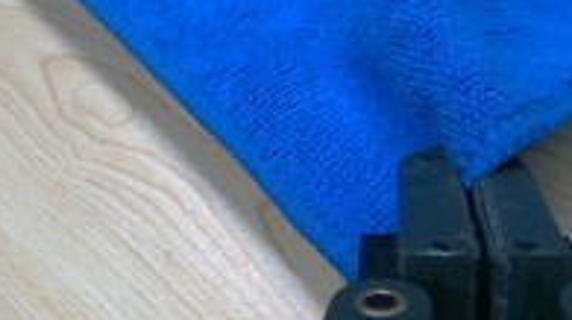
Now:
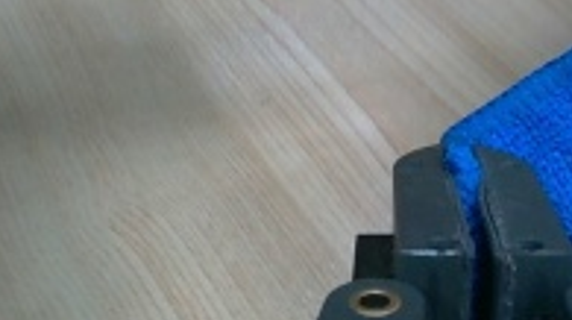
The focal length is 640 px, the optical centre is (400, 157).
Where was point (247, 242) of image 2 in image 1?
out of view
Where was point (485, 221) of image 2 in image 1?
on the gripper
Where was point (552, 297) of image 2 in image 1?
on the gripper
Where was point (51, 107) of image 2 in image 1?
out of view
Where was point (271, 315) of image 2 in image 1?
out of view
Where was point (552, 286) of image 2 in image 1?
on the gripper
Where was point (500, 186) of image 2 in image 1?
on the gripper
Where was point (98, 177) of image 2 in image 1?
out of view
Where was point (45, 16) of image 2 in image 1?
out of view
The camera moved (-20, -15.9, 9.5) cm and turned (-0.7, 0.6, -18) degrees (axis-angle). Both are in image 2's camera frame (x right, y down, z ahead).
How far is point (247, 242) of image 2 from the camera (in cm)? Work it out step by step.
In image 1: out of view, so can't triangulate
Depth by eye ≈ 14.9 cm
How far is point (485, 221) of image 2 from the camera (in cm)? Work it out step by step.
In image 1: it moves with the camera, so can't triangulate
Depth by eye ≈ 8.8 cm
